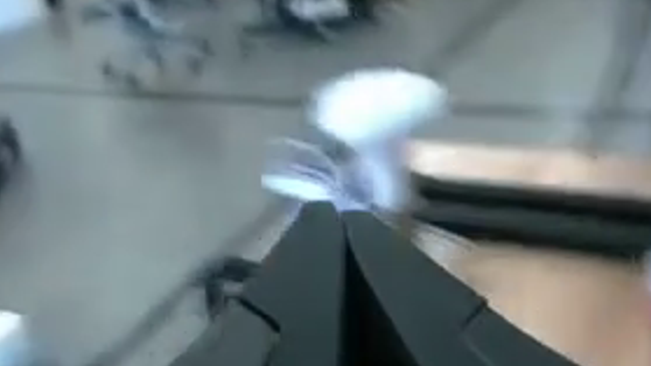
How far into the scene is point column 57, row 169, counting from the camera? Roughly is fine.
Answer: 3.2 meters.
How far away from the viewer does point column 94, row 252 sit? Roughly is fine.
Answer: 2.5 meters.
distance camera point column 512, row 113
Roughly is fine.
Answer: 2.9 meters.
is point column 437, row 78 nearer to camera compared to point column 379, row 26
Answer: Yes.
Depth reading at point column 577, row 33? Roughly is fine.
Answer: 3.5 meters.
Checking: how far is point column 278, row 64 from my camera right now? Roughly is fine.
Answer: 3.9 meters.
How far apart are point column 57, row 169 and point column 379, row 26 in real space, point to point? Roughly is fine.
Answer: 1.9 meters.
